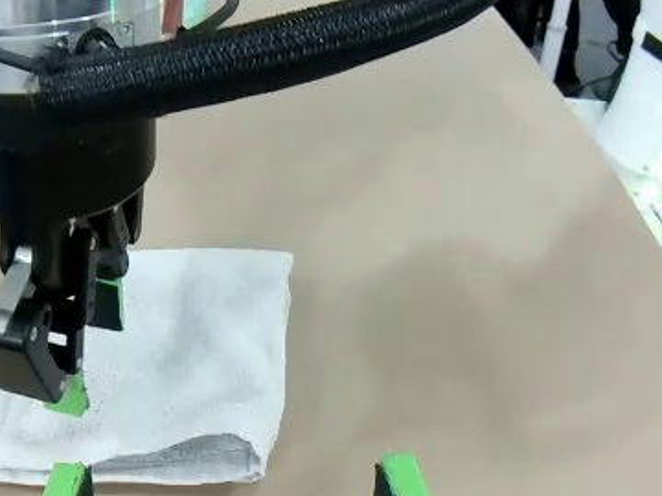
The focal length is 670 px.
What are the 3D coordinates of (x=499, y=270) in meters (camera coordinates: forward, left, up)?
(0.492, -0.127, -0.016)

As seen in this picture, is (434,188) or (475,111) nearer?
(434,188)

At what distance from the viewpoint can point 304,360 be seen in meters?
0.42

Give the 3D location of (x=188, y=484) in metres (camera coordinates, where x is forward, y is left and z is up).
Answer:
(0.348, 0.077, -0.131)

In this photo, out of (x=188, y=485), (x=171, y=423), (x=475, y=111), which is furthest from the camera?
(x=475, y=111)

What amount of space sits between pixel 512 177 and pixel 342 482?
0.33m

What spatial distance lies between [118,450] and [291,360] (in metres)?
0.12

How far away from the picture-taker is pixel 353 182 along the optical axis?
0.56 meters

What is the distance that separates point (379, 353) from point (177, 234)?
0.18 metres

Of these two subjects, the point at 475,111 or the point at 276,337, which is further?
the point at 475,111

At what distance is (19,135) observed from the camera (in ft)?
0.61

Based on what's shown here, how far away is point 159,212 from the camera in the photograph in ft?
1.70

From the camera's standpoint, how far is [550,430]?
1.284 feet

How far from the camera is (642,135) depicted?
81.2 cm

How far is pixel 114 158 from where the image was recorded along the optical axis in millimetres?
213

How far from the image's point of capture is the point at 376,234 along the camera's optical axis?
51.3cm

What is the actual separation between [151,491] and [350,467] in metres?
0.11

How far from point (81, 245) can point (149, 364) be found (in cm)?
18.2

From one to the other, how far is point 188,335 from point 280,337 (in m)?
0.06

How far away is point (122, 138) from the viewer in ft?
0.69

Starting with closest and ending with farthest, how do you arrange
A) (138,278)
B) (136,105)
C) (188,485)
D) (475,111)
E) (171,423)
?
(136,105), (188,485), (171,423), (138,278), (475,111)

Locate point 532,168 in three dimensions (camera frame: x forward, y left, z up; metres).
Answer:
(0.594, -0.186, 0.075)

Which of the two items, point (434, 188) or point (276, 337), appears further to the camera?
point (434, 188)
